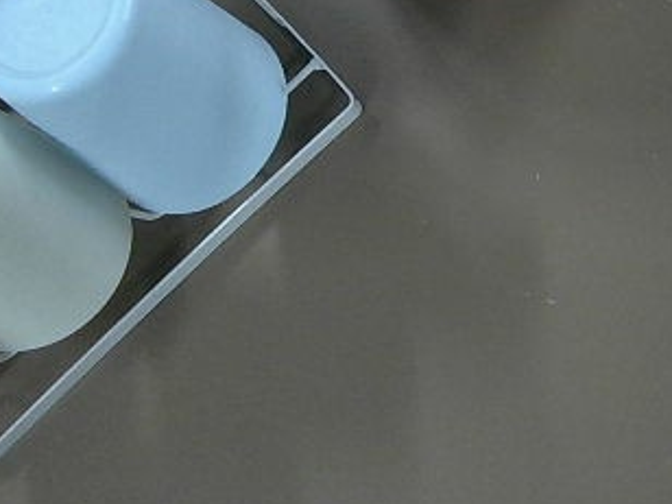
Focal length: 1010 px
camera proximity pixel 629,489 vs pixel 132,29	pixel 132,29
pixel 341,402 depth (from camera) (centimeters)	43.4
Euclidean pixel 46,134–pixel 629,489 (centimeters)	25.5
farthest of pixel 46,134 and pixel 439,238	pixel 439,238
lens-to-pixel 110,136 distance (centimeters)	33.1
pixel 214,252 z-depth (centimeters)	45.6
